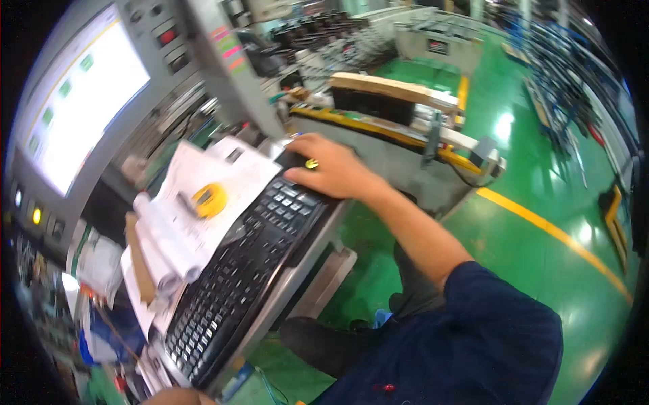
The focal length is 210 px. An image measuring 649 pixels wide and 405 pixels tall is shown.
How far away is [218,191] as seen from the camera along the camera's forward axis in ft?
1.170

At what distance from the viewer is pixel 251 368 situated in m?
1.094

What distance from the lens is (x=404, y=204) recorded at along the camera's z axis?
0.319 meters

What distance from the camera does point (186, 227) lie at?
342 mm

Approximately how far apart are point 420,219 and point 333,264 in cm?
97.1

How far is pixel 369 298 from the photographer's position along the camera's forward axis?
4.077ft

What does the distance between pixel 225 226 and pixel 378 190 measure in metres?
0.277

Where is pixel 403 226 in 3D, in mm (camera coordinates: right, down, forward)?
(120, 36, 327)

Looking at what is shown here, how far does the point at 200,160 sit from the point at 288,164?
216mm

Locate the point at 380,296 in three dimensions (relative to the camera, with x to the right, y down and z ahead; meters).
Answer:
(0.344, 0.624, 1.278)

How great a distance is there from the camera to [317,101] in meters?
1.134

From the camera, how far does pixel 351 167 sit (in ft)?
1.100

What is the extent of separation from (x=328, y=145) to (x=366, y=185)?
9.5cm

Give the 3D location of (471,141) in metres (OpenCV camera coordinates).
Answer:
(0.678, -0.302, 0.793)

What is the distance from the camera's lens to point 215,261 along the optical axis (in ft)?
1.024

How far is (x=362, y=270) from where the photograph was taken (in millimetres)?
1307
